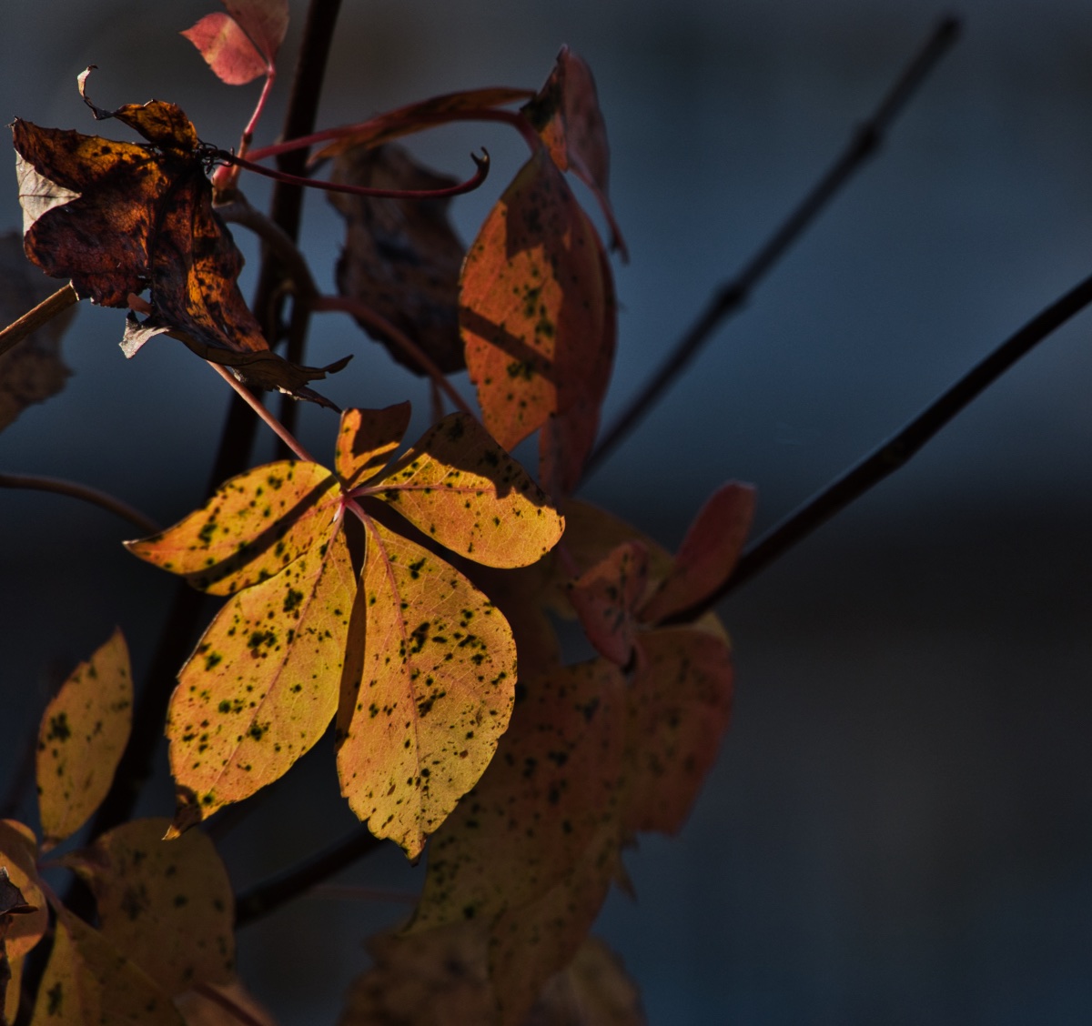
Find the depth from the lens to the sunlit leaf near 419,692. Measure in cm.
Roughly 24.6 centimeters.

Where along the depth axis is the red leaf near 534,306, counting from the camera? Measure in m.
Roughly 0.276 meters.

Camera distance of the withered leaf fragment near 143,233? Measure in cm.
Roughly 23.6 centimeters.

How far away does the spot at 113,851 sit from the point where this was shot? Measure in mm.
Roughly 274 millimeters.

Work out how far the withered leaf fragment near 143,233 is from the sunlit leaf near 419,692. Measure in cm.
Roughly 7.9 centimeters.

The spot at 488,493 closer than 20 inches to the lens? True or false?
True.

